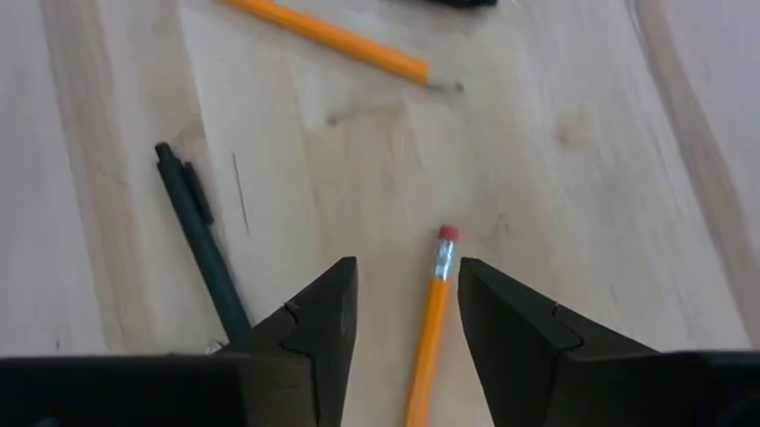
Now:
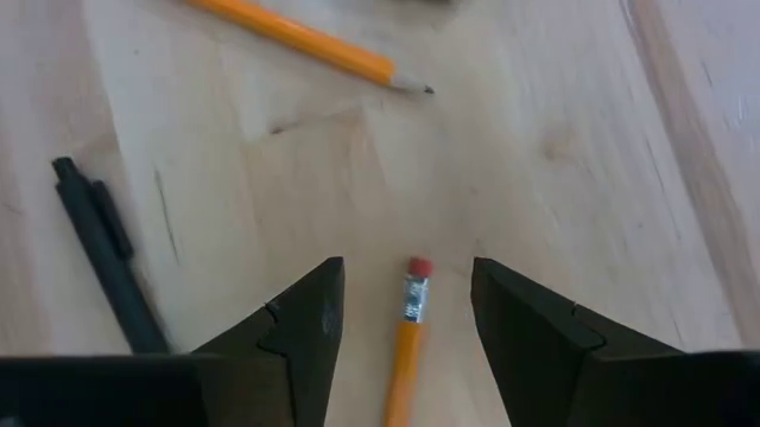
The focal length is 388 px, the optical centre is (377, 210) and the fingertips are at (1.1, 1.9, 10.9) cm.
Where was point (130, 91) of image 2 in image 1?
[214, 90]
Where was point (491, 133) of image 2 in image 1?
[513, 123]
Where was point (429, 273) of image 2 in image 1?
[455, 238]
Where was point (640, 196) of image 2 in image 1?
[645, 177]
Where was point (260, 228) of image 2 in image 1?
[316, 203]
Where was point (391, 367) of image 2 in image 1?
[420, 327]
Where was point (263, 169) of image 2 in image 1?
[320, 153]
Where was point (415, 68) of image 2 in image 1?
[448, 68]
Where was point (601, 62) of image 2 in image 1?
[611, 63]
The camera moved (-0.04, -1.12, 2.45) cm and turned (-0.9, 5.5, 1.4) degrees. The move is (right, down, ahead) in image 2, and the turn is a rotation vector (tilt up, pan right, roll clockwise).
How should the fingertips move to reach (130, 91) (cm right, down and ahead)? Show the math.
Match in image 1: (214, 90)
Lens distortion: small
Corrected for the turn = (214, 90) rotated by (0.9, -5.5, -1.4) degrees = (164, 82)
Shift in x = 164 − 130 = 34 px
Pixels from centre = 164 − 377 = -213 px
Depth = (focal length × move right − pixels from centre × move ahead) / shift = (388 × (-0.04) − (-213) × 2.45) / 34 = (-15.52 − (-521.85)) / 34 = 506.33 / 34 = 14.9 cm
Right of the camera = (x − centre x) × depth / focal length = (130 − 377) × 14.9 / 388 = -9.5 cm
Down from the camera = (y − centre y) × depth / focal length = (91 − 210) × 14.9 / 388 = -4.6 cm
From the fingertips = (right, down, depth) − fingertips = (-9.5, -4.6, 14.9) − (1.1, 1.9, 10.9) = (-10.6, -6.5, 4.0) cm
Between the fingers? no
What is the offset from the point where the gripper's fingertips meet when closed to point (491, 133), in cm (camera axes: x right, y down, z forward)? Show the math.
Match in image 1: (513, 123)
Lens distortion: small
Corrected for the turn = (513, 123) rotated by (0.9, -5.5, -1.4) degrees = (471, 116)
Shift in x = 471 − 491 = -20 px
Pixels from centre = 471 − 377 = 94 px
Depth = (focal length × move right − pixels from centre × move ahead) / shift = (388 × (-0.04) − 94 × 2.45) / (-20) = (-15.52 − 230.3) / (-20) = -245.82 / (-20) = 12.3 cm
Right of the camera = (x − centre x) × depth / focal length = (491 − 377) × 12.3 / 388 = 3.6 cm
Down from the camera = (y − centre y) × depth / focal length = (133 − 210) × 12.3 / 388 = -2.4 cm
From the fingertips = (right, down, depth) − fingertips = (3.6, -2.4, 12.3) − (1.1, 1.9, 10.9) = (2.5, -4.3, 1.4) cm
Between the fingers? no
